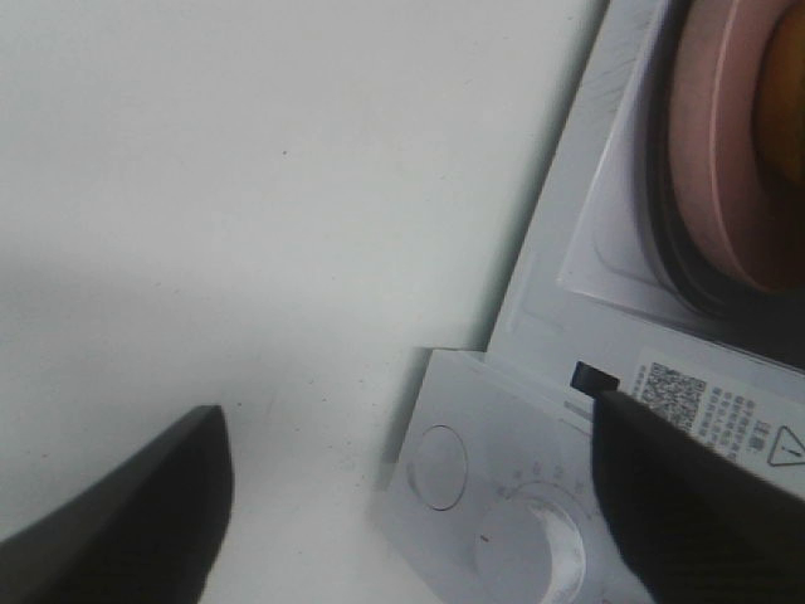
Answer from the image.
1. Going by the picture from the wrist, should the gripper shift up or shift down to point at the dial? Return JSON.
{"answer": "down"}
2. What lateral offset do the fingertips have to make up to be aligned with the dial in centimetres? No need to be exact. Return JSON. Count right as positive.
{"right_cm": 5}
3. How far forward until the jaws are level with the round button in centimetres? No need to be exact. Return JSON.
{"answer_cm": 13}
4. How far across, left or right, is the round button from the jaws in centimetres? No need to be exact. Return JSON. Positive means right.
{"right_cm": 2}
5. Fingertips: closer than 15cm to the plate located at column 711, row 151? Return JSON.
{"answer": false}
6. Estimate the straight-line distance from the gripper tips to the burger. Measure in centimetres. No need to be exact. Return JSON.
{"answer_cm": 28}
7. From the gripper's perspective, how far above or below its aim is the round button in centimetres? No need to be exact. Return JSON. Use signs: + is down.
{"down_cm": 10}
